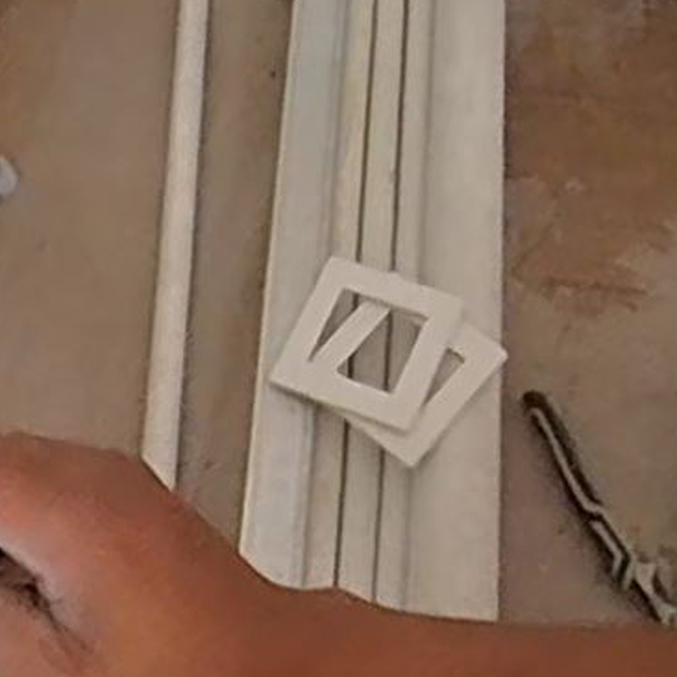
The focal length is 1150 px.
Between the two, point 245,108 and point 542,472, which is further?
point 245,108

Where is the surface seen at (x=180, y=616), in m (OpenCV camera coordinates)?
(-0.046, 0.080, 0.336)

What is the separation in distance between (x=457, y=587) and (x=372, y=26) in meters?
0.375

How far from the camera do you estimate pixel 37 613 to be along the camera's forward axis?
0.327 m

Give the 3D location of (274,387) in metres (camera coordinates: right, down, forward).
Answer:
(-0.036, 0.027, 0.653)

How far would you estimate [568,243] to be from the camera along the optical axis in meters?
0.740

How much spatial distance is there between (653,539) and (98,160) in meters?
0.420

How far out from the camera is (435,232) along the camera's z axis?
708mm

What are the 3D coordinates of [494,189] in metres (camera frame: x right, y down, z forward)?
(0.100, -0.095, 0.728)

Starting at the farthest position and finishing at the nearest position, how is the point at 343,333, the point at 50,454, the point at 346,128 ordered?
the point at 346,128 > the point at 343,333 > the point at 50,454

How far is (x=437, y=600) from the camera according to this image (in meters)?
0.629

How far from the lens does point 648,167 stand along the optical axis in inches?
30.02

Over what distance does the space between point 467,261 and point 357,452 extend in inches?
5.58

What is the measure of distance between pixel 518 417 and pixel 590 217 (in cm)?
15.2

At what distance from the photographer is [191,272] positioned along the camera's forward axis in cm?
71.7

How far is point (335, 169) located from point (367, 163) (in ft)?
0.072

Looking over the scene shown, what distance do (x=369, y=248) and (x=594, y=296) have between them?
14.9 centimetres

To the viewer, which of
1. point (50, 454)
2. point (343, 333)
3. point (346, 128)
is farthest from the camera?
point (346, 128)

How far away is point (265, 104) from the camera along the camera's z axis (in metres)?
0.765

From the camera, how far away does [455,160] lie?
723 millimetres

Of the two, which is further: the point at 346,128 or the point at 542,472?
the point at 346,128

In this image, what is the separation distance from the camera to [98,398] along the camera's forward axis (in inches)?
26.99

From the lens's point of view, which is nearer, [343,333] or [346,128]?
[343,333]
